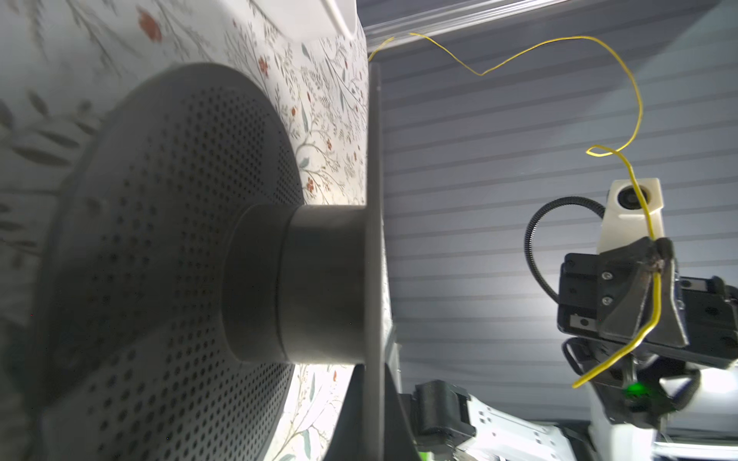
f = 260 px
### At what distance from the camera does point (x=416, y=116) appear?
711 mm

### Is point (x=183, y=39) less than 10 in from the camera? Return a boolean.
True

